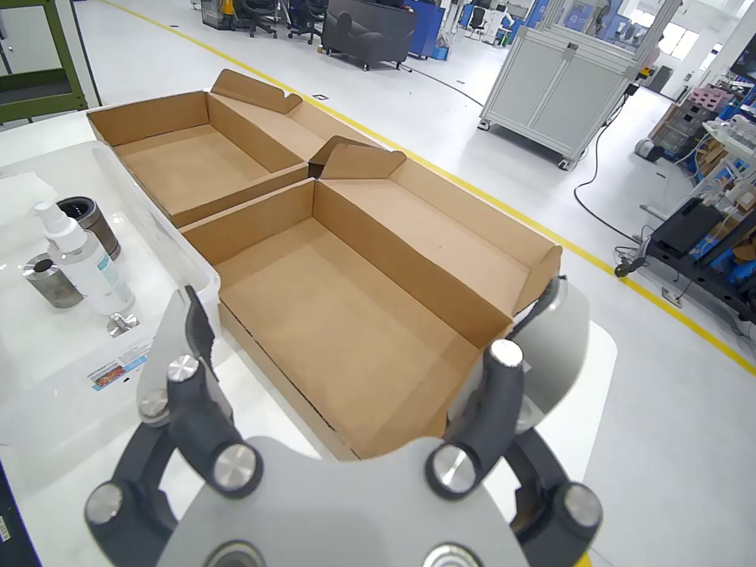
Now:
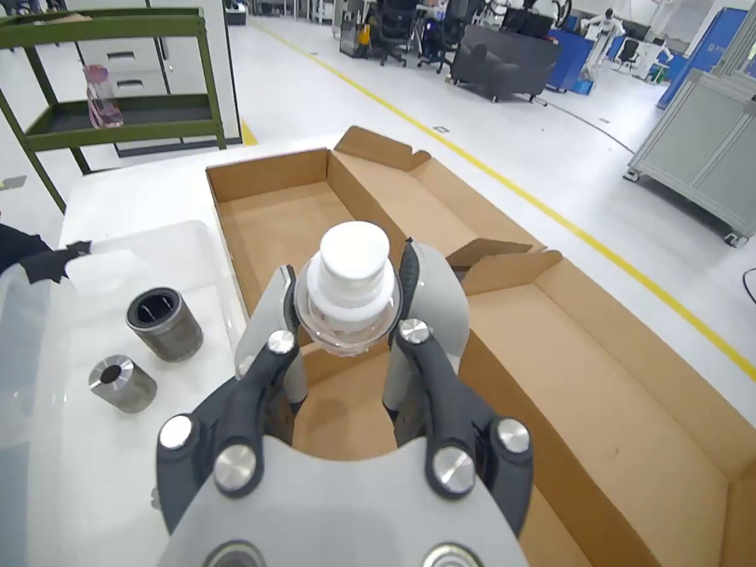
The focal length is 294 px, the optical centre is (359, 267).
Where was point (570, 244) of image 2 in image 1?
hidden
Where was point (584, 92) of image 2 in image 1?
[442, 58]
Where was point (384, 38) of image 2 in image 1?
[249, 9]
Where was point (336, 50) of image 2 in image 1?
[198, 22]
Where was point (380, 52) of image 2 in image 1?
[247, 23]
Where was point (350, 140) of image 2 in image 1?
[224, 83]
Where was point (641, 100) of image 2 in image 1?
[491, 62]
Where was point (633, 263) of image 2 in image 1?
[491, 193]
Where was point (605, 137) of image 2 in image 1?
[462, 96]
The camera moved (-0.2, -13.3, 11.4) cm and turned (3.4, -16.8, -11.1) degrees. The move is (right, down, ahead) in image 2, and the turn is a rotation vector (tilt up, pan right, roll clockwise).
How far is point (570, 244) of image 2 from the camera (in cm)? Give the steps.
In image 1: hidden, so can't triangulate
Depth ~ 148.2 cm
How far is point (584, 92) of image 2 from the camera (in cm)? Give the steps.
In image 1: (442, 58)
Lens distortion: too large to triangulate
Depth ~ 363.8 cm
